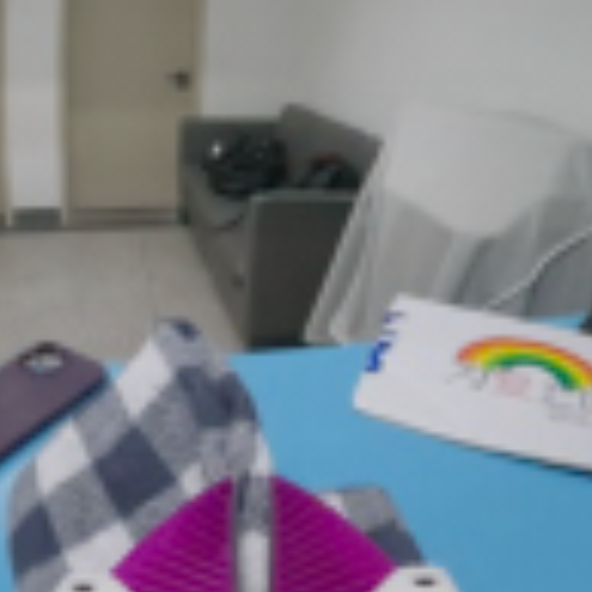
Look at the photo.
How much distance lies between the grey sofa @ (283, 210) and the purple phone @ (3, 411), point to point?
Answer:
1.446 meters
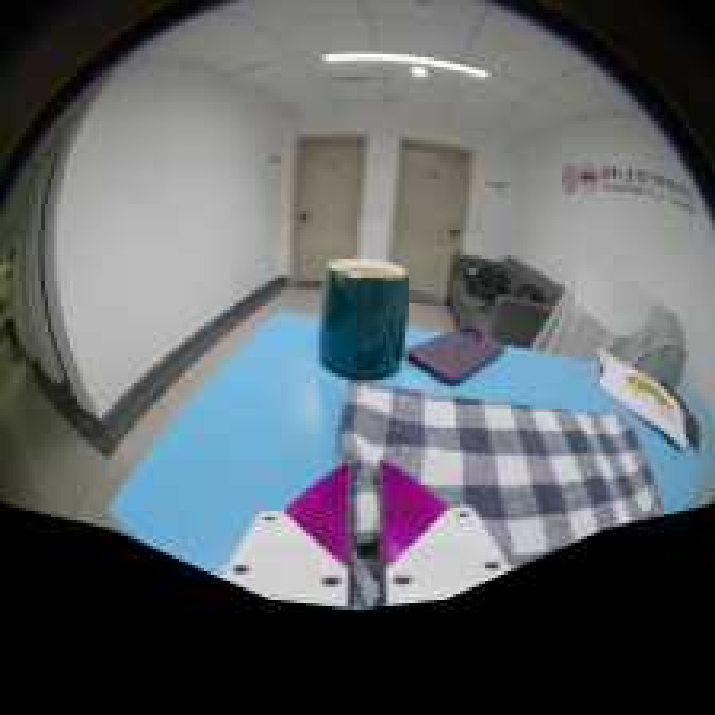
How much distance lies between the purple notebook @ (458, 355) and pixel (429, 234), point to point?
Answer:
3.404 meters
